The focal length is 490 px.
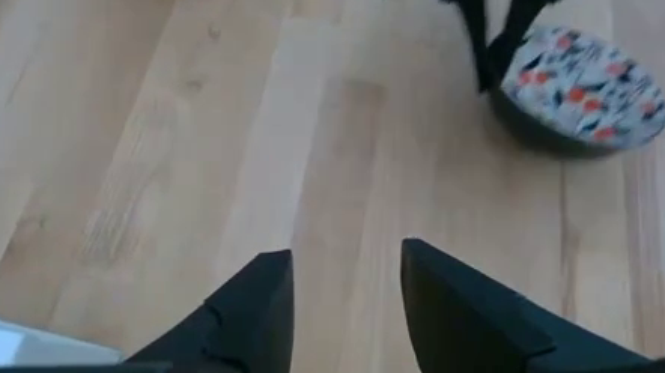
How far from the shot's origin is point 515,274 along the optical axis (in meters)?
0.344

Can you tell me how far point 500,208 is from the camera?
1.188ft

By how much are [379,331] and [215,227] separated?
12.9 cm

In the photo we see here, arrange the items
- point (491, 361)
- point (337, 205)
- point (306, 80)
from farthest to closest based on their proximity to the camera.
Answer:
1. point (306, 80)
2. point (337, 205)
3. point (491, 361)

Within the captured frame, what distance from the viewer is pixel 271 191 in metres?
0.348

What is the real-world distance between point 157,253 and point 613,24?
42.9 cm

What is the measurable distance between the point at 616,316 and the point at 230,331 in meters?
0.349

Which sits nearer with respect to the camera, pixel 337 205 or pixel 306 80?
pixel 337 205

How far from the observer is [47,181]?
333 mm

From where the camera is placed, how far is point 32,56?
370 mm

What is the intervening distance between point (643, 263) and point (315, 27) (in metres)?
0.304

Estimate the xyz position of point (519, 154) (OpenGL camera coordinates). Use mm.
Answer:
(142, 25, -382)

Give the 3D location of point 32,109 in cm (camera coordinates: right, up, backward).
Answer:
(-23.0, 5.9, -35.3)

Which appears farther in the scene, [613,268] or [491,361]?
[613,268]

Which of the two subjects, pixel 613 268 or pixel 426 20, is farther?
pixel 426 20

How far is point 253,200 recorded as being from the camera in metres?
0.344

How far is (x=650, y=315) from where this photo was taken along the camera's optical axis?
0.344 m

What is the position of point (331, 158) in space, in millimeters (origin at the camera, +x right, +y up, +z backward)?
(-1, 21, -363)

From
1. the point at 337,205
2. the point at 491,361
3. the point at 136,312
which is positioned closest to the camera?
the point at 491,361

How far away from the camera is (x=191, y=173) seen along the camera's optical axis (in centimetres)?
34.7

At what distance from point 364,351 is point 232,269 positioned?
100mm

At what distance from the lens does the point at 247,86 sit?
38.0cm

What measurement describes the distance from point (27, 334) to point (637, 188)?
403 mm
